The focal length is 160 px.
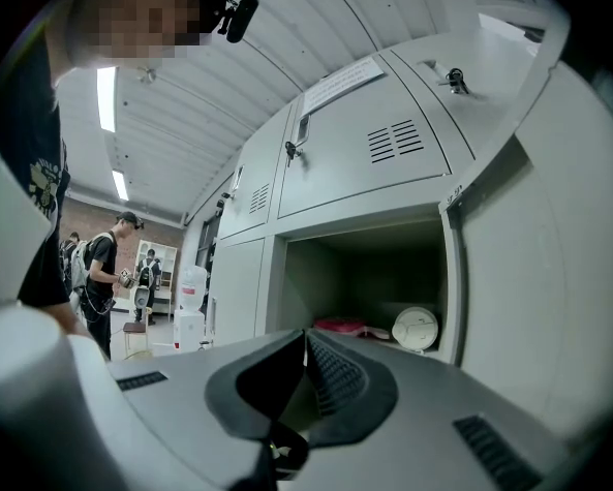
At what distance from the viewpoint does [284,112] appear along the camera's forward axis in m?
0.42

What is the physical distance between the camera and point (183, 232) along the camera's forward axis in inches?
152.49

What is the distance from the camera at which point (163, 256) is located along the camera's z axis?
10.879ft

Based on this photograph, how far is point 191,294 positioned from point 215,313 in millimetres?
1487

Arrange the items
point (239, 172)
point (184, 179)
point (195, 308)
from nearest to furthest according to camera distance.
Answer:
point (239, 172), point (195, 308), point (184, 179)

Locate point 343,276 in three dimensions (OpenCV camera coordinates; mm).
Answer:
(127, 106, 519)

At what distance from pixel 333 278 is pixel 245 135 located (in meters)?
2.03

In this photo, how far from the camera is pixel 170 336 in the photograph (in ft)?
8.58

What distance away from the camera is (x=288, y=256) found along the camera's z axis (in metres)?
0.30

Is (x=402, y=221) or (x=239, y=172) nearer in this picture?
(x=402, y=221)

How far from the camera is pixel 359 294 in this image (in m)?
0.53

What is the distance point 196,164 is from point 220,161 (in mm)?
444

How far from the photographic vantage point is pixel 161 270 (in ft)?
10.58

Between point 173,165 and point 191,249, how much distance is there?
7.272 ft

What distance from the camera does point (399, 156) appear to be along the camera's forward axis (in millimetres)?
159

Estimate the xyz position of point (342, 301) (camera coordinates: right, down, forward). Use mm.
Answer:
(125, 192, 512)

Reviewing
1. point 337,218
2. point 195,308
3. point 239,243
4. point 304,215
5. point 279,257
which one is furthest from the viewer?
point 195,308

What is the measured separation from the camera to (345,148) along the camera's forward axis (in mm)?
218

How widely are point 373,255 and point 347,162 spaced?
0.39m

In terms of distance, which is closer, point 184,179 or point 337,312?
point 337,312

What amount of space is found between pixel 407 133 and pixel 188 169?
3.07m

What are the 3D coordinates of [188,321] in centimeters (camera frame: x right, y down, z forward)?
(-124.8, 80.3, 131.3)
